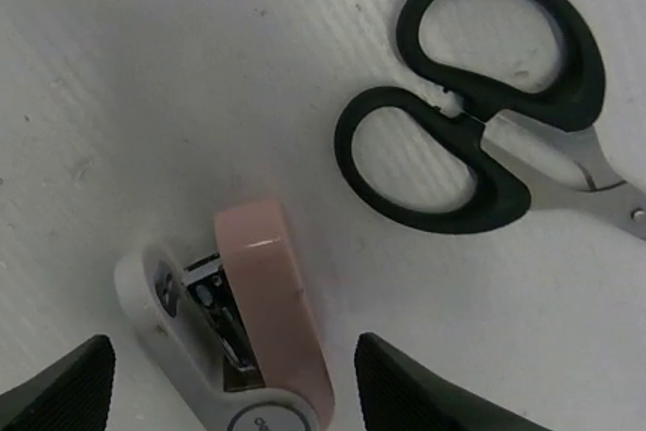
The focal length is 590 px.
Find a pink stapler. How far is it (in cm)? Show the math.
Position in the image: (225, 321)
Edge pixels: (160, 366), (312, 322)
Size in the image = √((312 - 160)² + (366 - 322)²) = 158 px
True size ≈ 3.7 cm
Depth = focal length · true size / size in the image = 590 · 3.7 / 158 = 13.8 cm
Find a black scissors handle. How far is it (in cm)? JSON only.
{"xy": [567, 107], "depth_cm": 13.2}
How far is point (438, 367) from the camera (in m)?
0.169
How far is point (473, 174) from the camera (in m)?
0.142
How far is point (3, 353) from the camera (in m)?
0.168
